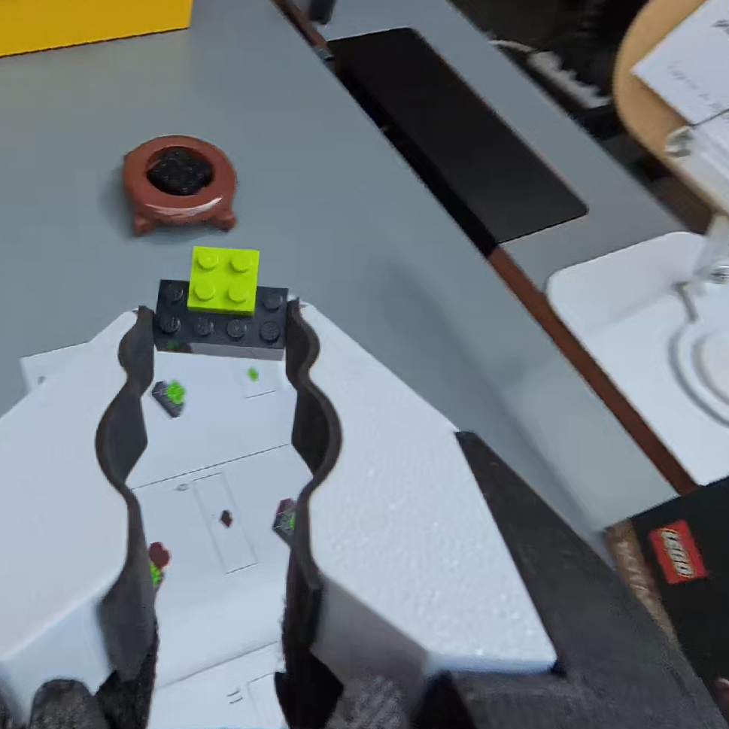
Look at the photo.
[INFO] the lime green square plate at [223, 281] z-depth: 142 millimeters
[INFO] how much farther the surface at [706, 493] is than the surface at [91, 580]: 247 millimeters
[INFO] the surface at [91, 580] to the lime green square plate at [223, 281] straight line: 89 millimeters
